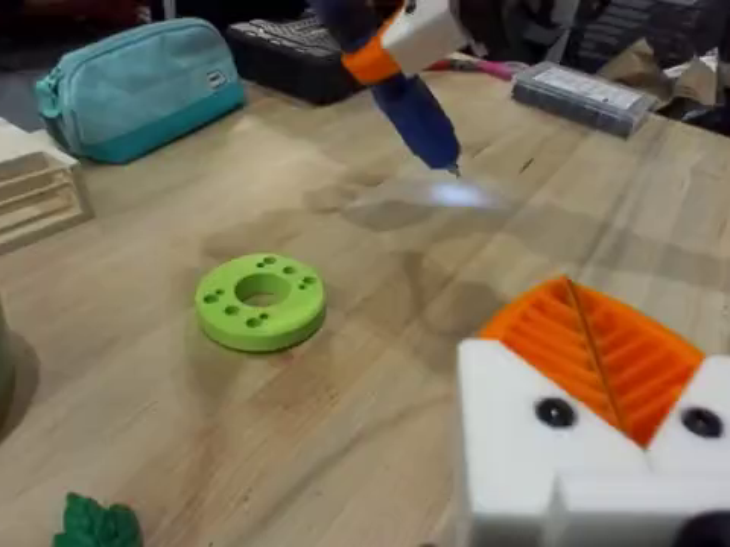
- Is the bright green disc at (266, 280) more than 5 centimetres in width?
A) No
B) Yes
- B)
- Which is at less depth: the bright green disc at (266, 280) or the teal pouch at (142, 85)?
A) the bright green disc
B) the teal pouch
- A)
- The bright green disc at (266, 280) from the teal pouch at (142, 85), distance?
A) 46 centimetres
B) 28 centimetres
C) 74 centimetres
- B)
